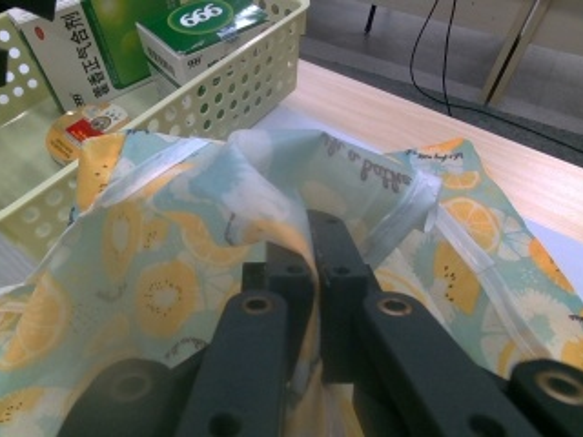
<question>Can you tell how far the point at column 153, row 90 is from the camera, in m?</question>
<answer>The point at column 153, row 90 sits about 0.383 metres away.</answer>
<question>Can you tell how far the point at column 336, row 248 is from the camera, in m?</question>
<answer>The point at column 336, row 248 sits about 0.090 metres away.</answer>
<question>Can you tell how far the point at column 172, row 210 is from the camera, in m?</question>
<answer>The point at column 172, row 210 sits about 0.140 metres away.</answer>
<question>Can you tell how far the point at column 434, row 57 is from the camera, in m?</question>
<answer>The point at column 434, row 57 sits about 1.574 metres away.</answer>
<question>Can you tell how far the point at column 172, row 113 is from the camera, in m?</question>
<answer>The point at column 172, row 113 sits about 0.259 metres away.</answer>
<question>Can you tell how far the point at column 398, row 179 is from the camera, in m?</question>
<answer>The point at column 398, row 179 sits about 0.140 metres away.</answer>
